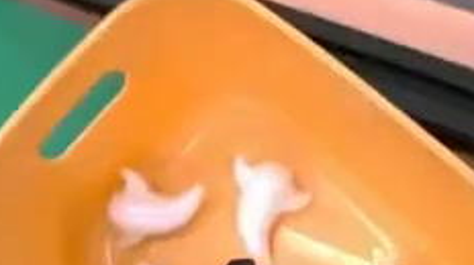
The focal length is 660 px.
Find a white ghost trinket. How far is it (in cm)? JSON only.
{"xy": [272, 196], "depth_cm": 20.8}
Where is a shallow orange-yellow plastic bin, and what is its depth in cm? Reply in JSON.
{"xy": [235, 90], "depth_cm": 21.6}
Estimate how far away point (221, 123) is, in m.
0.222
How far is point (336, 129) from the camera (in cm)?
19.0
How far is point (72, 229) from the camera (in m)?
0.213
